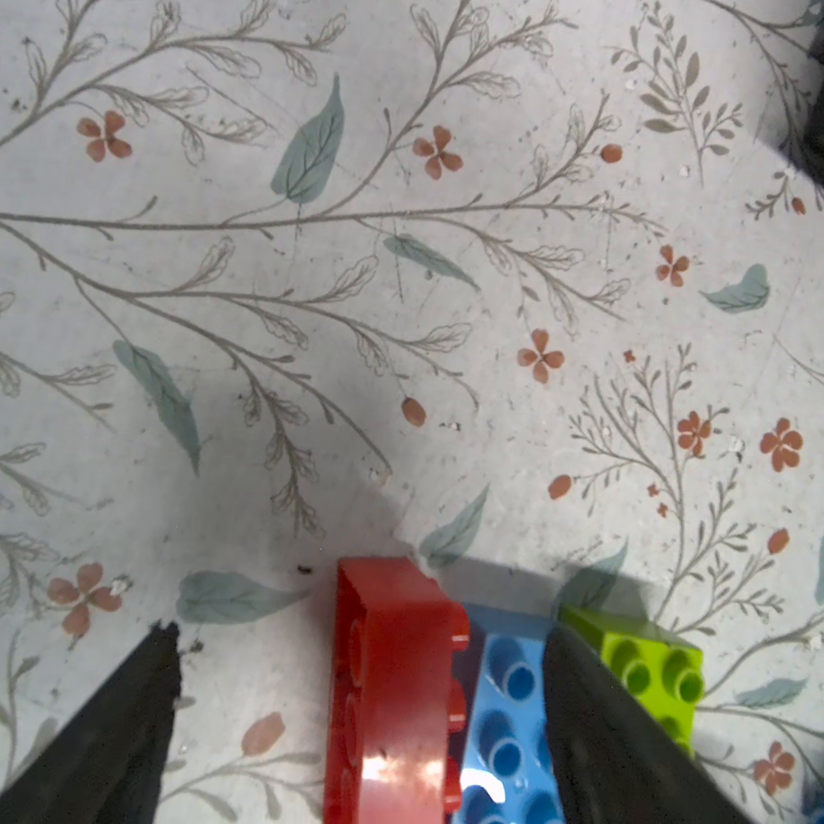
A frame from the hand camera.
Along the hand's own axes, what displacement gets it to the blue brick near column 506, row 708?
=> right 1.4 in, down 1.4 in and forward 0.5 in
Which horizontal and vertical shift centers the end effector on the loose red brick near column 394, row 702?
=> right 0.3 in and down 0.6 in
Estimate the vertical offset, in the tool frame, from the end-effector axis to the green brick near column 656, row 669.
=> down 1.5 in
left or right to line up w/ the green brick near column 656, row 669?
=> right
How far forward along the gripper's axis does the green brick near column 656, row 669 sit relative to the gripper's fingertips?
=> 0.9 in
